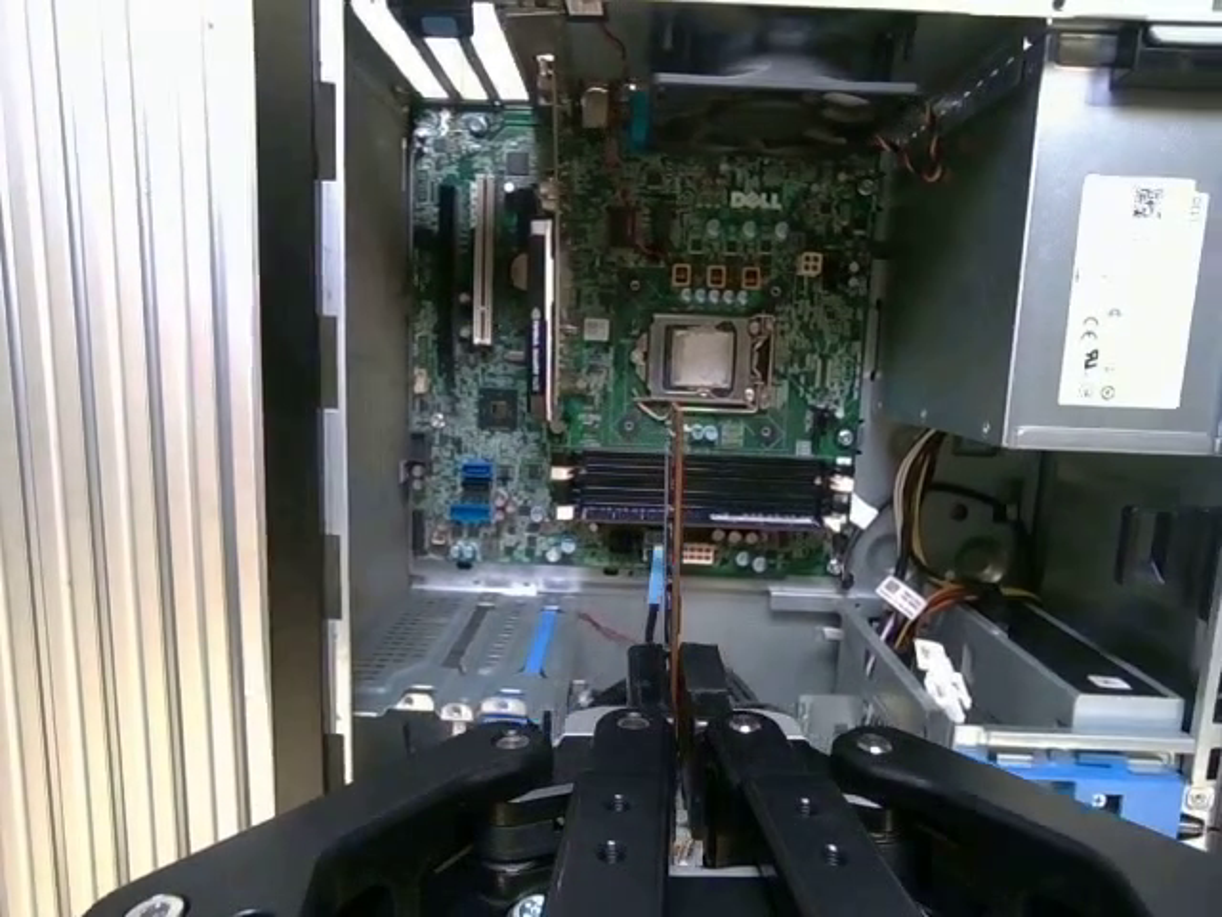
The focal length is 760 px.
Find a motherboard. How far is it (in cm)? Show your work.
Position in the image: (604, 285)
Edges: (413, 333), (862, 356)
Span in the image = √((862 − 413)² + (356 − 333)²) = 450 px
Real span ≈ 24.2 cm
Distance = focal length × real span ÷ span in the image = 760 × 24.2 ÷ 450 = 40.9 cm
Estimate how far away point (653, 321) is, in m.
0.401
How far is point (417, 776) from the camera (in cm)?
9.9
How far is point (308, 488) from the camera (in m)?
0.264
